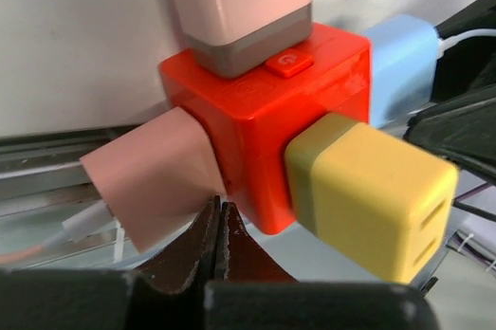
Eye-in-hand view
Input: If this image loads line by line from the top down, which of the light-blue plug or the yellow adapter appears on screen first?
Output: the light-blue plug
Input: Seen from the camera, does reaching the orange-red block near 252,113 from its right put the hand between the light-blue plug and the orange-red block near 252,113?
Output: yes
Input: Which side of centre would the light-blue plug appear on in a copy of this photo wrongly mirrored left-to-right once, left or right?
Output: left
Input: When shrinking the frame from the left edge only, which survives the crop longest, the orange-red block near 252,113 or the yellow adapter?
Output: the yellow adapter
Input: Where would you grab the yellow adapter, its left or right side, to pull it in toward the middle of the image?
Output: left
